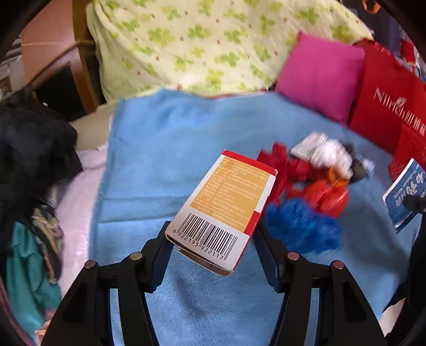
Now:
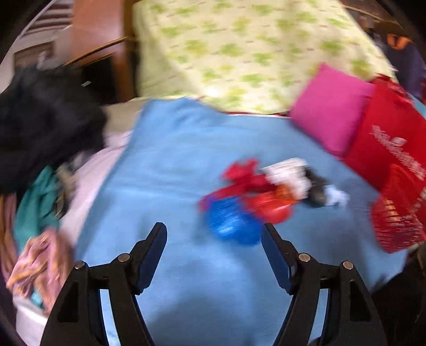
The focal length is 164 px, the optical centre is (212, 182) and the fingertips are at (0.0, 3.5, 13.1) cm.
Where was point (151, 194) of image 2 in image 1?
[160, 220]
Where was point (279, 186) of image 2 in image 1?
[329, 169]
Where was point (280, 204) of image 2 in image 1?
[341, 190]
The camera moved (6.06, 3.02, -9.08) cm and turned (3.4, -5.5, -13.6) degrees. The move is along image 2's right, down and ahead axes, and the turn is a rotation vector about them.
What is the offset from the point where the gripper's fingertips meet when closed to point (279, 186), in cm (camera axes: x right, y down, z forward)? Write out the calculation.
Match in image 1: (329, 169)
Lens distortion: too large to triangulate
Depth: about 28.6 cm
Right of the camera: about 12.5 cm
Down from the camera: about 0.8 cm
From the fingertips = (right, down, depth) - fingertips = (12.5, 0.8, 28.6) - (0.0, 3.5, 13.1) = (12.5, -2.7, 15.5) cm
Between the fingers? no
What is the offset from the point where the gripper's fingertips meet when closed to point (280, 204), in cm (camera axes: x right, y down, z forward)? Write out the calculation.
Match in image 1: (341, 190)
Lens distortion: too large to triangulate
Depth: about 25.2 cm
Right of the camera: about 11.3 cm
Down from the camera: about 3.6 cm
From the fingertips = (right, down, depth) - fingertips = (11.3, 3.6, 25.2) - (0.0, 3.5, 13.1) = (11.3, 0.1, 12.1) cm
Between the fingers? no
